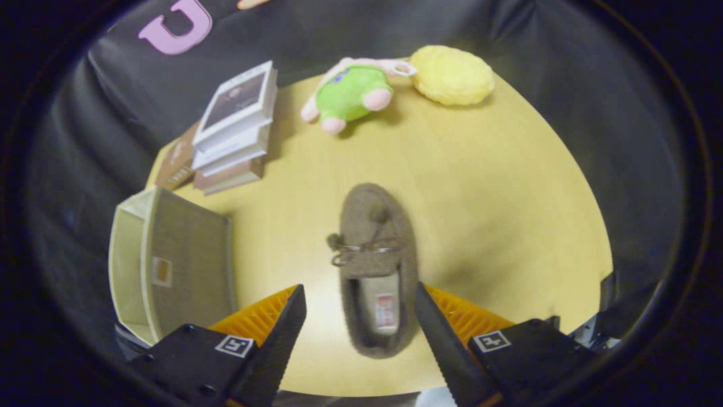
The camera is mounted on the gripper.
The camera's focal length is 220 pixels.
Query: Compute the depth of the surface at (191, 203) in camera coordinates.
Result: Around 27.7 centimeters.
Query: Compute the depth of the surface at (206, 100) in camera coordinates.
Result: Around 64.2 centimeters.
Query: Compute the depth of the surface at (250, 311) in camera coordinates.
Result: Around 9.9 centimeters.
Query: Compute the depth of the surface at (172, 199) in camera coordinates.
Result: Around 23.6 centimeters.
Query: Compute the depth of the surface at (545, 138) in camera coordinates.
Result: Around 30.6 centimeters.
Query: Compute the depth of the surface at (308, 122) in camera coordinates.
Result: Around 45.8 centimeters.
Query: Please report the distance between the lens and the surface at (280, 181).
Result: About 38.8 centimeters from the camera.
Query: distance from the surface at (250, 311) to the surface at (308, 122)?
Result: I get 45.7 centimeters.
